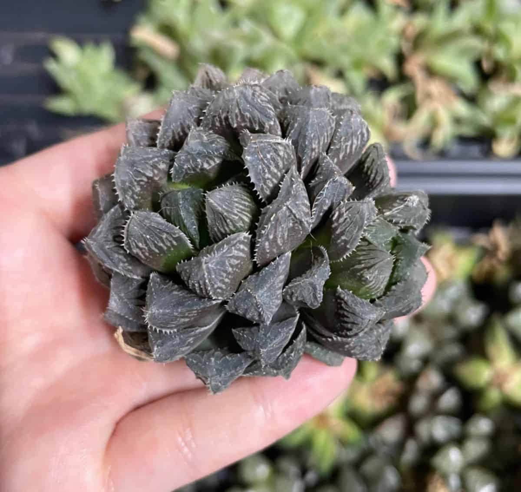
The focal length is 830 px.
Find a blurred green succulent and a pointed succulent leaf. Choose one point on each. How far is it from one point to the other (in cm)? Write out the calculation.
Blurred green succulent: at (91, 82), depth ~ 31.7 cm
Pointed succulent leaf: at (283, 221), depth ~ 17.3 cm
Offset across the image ~ 9.0 cm
Depth offset = 31.7 - 17.3 = 14.4 cm
Straight-line distance = sqrt(offset across the image**2 + depth offset**2) = sqrt(9.0**2 + 14.4**2) = 17.0 cm
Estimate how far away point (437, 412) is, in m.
0.273
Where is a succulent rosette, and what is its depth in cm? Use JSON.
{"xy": [255, 231], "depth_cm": 17.7}
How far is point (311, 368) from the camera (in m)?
0.212
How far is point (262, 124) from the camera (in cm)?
18.3
